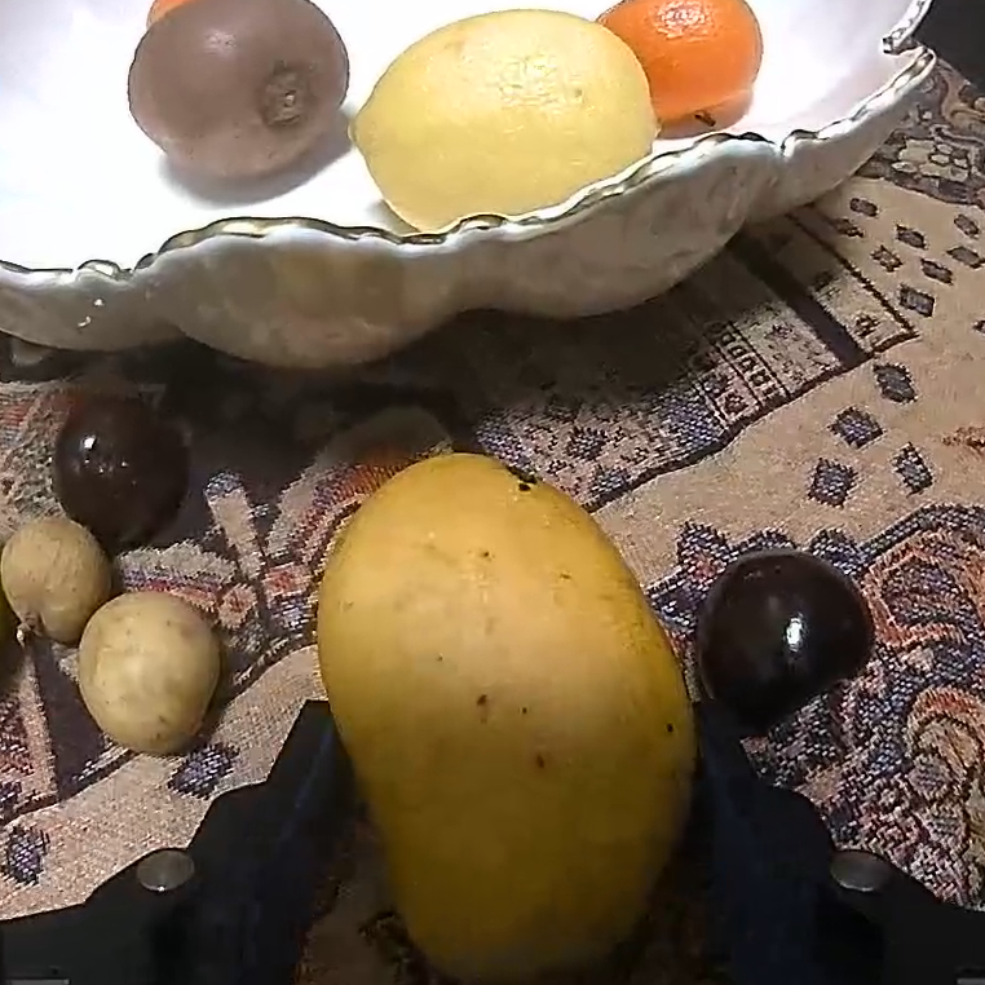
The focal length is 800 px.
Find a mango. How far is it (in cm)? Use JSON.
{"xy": [508, 714], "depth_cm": 9.5}
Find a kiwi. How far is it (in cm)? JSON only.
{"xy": [239, 80], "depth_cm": 15.9}
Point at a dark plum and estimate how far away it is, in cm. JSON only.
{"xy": [120, 468], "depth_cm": 13.7}
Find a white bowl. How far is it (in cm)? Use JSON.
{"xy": [4, 158], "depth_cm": 17.6}
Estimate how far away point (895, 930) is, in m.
0.065
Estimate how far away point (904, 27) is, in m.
0.141
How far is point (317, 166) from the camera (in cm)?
19.6
